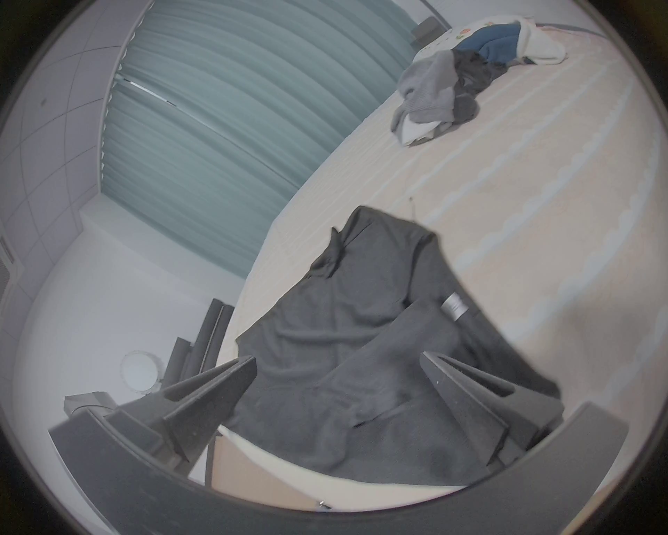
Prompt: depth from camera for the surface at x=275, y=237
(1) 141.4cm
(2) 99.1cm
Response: (2) 99.1cm

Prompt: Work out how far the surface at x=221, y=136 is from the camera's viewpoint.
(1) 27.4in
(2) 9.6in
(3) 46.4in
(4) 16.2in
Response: (3) 46.4in

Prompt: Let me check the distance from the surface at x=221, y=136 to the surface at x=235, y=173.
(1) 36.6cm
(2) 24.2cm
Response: (1) 36.6cm

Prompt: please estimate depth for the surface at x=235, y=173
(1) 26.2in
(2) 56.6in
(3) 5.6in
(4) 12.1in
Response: (2) 56.6in

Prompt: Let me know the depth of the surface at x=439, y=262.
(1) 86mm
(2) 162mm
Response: (2) 162mm

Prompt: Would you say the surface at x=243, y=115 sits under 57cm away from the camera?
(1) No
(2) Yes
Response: (1) No

